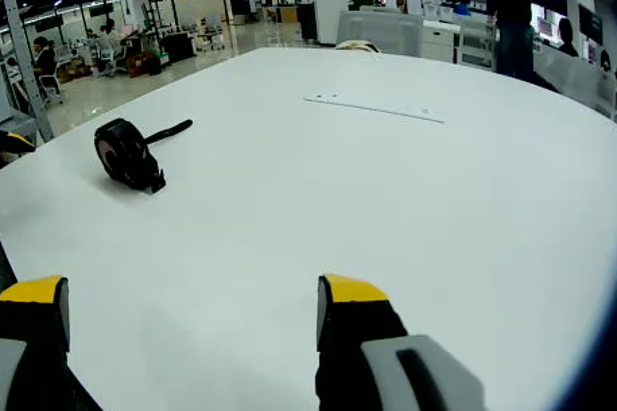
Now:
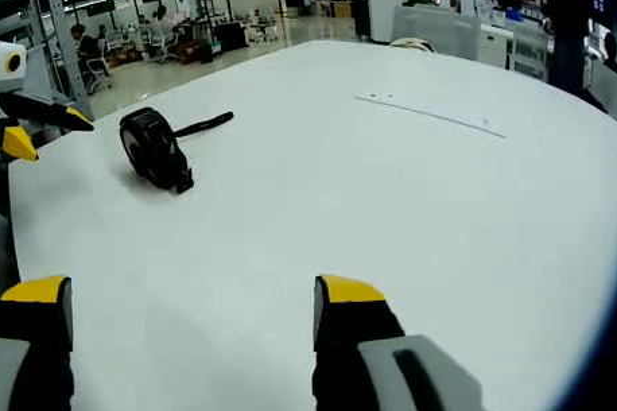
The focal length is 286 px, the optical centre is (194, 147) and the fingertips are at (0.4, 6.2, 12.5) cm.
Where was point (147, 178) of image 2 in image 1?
[123, 182]
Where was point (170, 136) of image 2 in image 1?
[142, 143]
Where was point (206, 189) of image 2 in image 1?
[178, 192]
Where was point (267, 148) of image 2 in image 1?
[228, 149]
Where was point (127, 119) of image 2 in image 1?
[102, 129]
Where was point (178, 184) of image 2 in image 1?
[153, 184]
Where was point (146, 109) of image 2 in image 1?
[118, 120]
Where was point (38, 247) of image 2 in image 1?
[29, 251]
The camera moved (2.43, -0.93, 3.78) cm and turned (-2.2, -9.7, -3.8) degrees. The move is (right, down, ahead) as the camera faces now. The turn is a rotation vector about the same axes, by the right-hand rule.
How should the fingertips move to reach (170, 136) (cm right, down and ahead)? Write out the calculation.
Same point in image 1: (142, 143)
Lens distortion: small
With the camera's turn undone = (142, 143) rotated by (2.2, 9.7, 3.8) degrees = (192, 130)
Disparity in x = 192 − 170 = 22 px
Pixels from centre = 192 − 194 = -2 px
Depth = (focal length × move right − pixels from centre × move ahead) ÷ disparity = (286 × 2.43 − (-2) × 3.78) ÷ 22 = (694.98 − (-7.56)) ÷ 22 = 702.54 ÷ 22 = 31.9 cm
Right of the camera = (x − centre x) × depth ÷ focal length = (170 − 194) × 31.9 ÷ 286 = -2.7 cm
Down from the camera = (y − centre y) × depth ÷ focal length = (136 − 147) × 31.9 ÷ 286 = -1.2 cm
From the fingertips = (right, down, depth) − fingertips = (-2.7, -1.2, 31.9) − (0.4, 6.2, 12.5) = (-3.1, -7.4, 19.4) cm
Would the fingertips close on that exact spot? no
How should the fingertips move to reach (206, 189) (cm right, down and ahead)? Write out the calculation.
Same point in image 1: (178, 192)
Lens distortion: small
With the camera's turn undone = (178, 192) rotated by (2.2, 9.7, 3.8) degrees = (224, 181)
Disparity in x = 224 − 206 = 18 px
Pixels from centre = 224 − 194 = 30 px
Depth = (focal length × move right − pixels from centre × move ahead) ÷ disparity = (286 × 2.43 − 30 × 3.78) ÷ 18 = (694.98 − 113.4) ÷ 18 = 581.58 ÷ 18 = 32.3 cm
Right of the camera = (x − centre x) × depth ÷ focal length = (206 − 194) × 32.3 ÷ 286 = 1.4 cm
Down from the camera = (y − centre y) × depth ÷ focal length = (189 − 147) × 32.3 ÷ 286 = 4.7 cm
From the fingertips = (right, down, depth) − fingertips = (1.4, 4.7, 32.3) − (0.4, 6.2, 12.5) = (1.0, -1.5, 19.8) cm
Would the fingertips close on that exact spot? no
